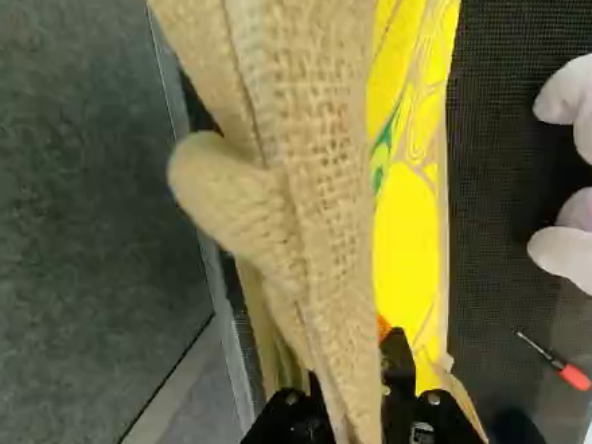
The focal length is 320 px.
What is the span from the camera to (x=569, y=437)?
1.555ft

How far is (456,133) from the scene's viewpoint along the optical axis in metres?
0.393

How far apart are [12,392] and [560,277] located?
60.1 cm

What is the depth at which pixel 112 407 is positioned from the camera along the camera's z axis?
28.1cm

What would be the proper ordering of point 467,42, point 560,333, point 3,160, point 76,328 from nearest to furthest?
point 3,160 → point 76,328 → point 467,42 → point 560,333

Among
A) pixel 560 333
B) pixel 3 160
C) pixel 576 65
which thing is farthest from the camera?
pixel 560 333

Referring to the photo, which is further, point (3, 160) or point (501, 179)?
point (501, 179)

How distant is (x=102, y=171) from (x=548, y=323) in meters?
0.605

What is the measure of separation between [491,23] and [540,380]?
0.546m

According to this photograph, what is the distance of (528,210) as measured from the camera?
15.67 inches

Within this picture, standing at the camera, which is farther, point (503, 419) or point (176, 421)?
point (503, 419)

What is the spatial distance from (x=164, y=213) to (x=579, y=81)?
472 millimetres

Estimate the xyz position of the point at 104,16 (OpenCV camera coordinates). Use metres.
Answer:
(-0.161, -0.175, 0.333)

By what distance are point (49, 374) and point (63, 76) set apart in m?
0.214

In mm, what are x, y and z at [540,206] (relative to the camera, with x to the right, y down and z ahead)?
(335, -25, 394)

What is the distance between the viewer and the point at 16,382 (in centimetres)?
21.5

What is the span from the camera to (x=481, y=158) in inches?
15.53

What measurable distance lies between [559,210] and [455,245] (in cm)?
15.1

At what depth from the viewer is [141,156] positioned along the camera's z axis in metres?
0.365

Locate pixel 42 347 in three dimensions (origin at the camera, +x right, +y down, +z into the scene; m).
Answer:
(-0.165, 0.084, 0.234)

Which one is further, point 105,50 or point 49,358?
point 105,50

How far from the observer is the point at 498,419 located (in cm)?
48.5

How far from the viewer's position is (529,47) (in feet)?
1.174
